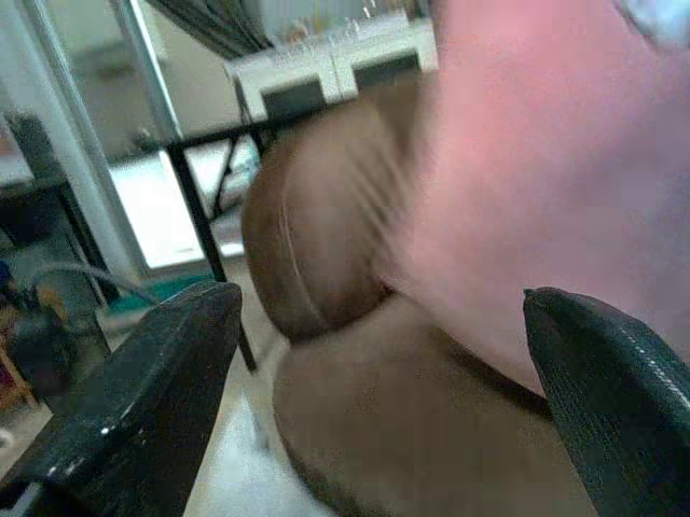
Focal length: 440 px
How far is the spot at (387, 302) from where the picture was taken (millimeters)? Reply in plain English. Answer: From where the picture was taken, the spot at (387, 302) is about 711 mm away.
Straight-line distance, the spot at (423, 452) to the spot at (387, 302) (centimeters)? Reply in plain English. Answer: The estimated distance from the spot at (387, 302) to the spot at (423, 452) is 32.2 cm.
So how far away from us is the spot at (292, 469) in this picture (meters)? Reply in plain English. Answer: The camera sees the spot at (292, 469) at a depth of 0.489 m.
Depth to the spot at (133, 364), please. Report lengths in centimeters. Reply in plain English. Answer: The camera sees the spot at (133, 364) at a depth of 6.5 cm.
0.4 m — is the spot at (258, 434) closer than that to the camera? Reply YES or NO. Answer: NO
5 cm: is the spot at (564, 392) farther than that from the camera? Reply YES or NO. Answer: YES
